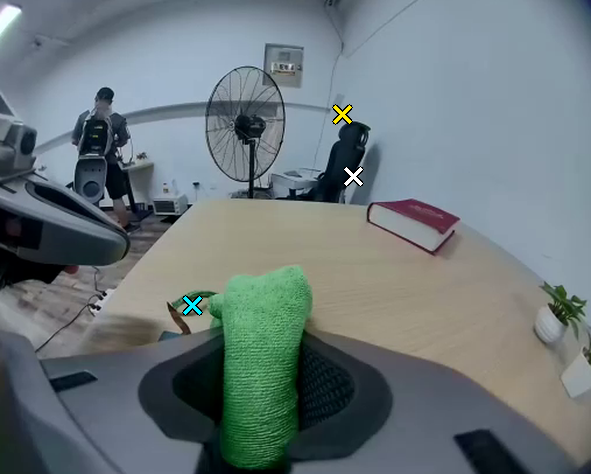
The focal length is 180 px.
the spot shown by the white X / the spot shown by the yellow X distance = 0.81 m
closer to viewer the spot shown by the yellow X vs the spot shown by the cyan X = The spot shown by the cyan X
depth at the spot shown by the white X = 1.69 m
